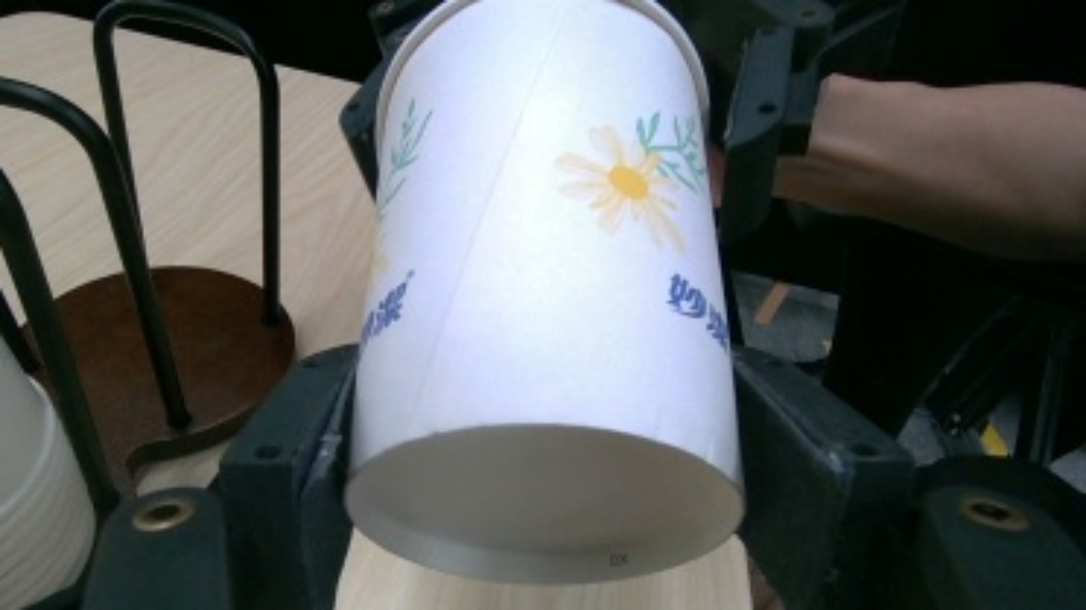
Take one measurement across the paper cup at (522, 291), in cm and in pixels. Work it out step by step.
Actual span ≈ 4.5 cm
Edges: (369, 291), (722, 291)
Apparent span = 722 - 369 = 353 px
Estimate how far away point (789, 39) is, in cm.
12.4
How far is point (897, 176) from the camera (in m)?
0.288
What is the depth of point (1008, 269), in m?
0.357
